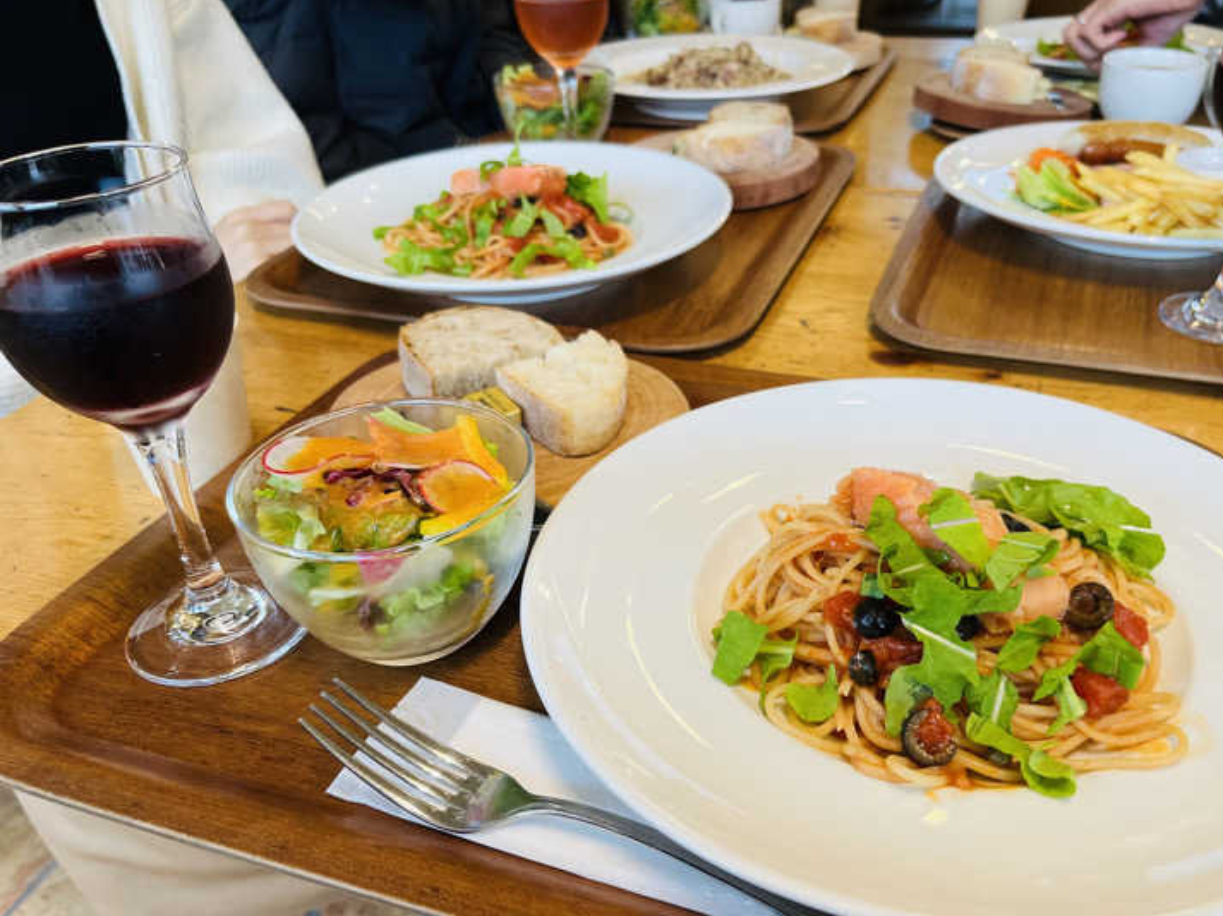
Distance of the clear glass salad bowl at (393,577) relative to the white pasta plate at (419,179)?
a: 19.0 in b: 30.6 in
a
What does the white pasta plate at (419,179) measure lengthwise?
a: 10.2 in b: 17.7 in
a
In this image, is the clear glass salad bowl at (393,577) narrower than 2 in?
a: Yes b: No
b
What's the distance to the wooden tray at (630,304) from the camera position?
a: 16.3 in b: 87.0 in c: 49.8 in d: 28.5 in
d
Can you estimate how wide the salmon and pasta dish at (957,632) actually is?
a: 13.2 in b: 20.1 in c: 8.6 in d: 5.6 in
d
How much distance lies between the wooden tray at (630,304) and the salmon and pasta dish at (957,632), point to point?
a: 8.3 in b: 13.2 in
b
